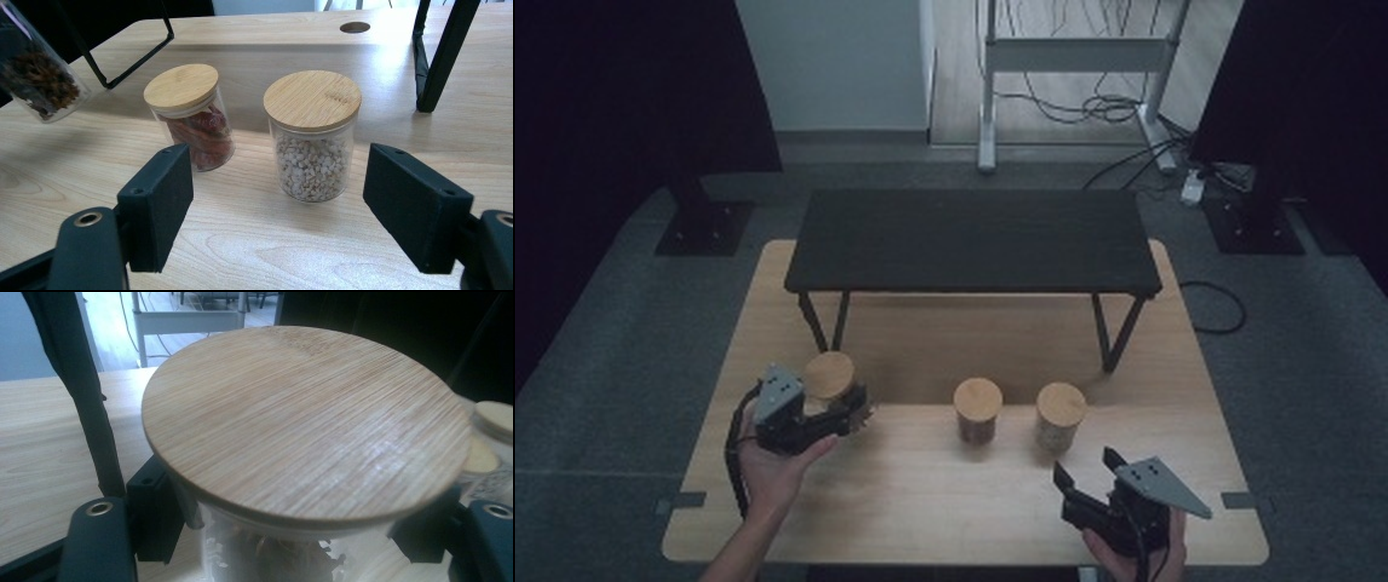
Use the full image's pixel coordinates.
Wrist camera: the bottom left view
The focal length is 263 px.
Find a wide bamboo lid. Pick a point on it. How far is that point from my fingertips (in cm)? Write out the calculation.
Where the fingertips would meet: at (280, 452), depth: about 11.2 cm
Wide bamboo lid: at (305, 419), depth: about 6.4 cm
Forward = object depth - fingertip depth = 6.4 - 11.2 = -4.8 cm
Right of the fingertips: about 0.1 cm
Down from the fingertips: about -1.1 cm
Total distance = sqrt(forward^2 + right^2 + down^2) = sqrt((-4.8)^2 + 0.1^2 + (-1.1)^2) = 4.9 cm
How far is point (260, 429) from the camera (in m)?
0.061
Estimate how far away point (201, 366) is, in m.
0.079
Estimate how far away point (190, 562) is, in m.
0.181
